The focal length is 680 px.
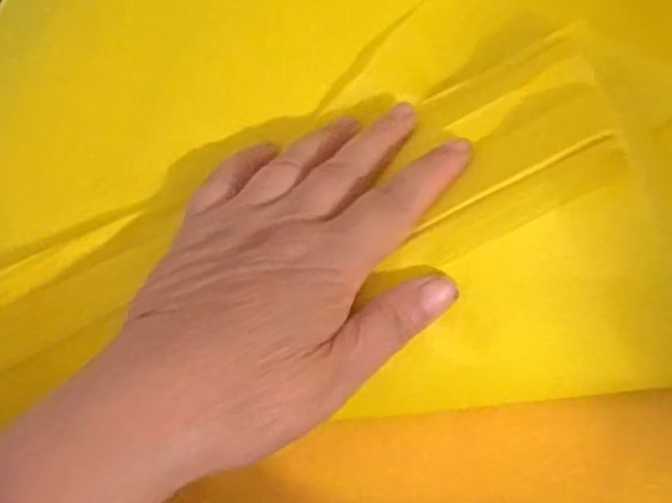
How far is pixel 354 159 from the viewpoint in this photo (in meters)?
0.267

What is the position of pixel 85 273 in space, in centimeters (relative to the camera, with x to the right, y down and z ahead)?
(-10.1, 1.0, 28.3)

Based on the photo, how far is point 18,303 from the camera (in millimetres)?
280

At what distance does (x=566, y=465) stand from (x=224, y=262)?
0.548 feet

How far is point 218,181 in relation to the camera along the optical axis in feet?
0.899

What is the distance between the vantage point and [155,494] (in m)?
0.215

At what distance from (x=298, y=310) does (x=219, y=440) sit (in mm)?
47

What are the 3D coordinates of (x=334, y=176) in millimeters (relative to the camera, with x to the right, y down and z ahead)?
(0, -28, 260)

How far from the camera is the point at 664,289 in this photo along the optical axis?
10.37 inches

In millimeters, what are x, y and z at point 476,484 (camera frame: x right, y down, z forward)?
(61, 99, 284)

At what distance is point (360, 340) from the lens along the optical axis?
0.227 metres

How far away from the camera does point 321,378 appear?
21.6cm

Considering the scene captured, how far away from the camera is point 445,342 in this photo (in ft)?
0.803

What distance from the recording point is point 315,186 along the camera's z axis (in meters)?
0.258

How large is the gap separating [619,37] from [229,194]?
17.8 centimetres

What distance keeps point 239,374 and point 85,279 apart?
4.06 inches

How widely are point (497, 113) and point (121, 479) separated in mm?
196
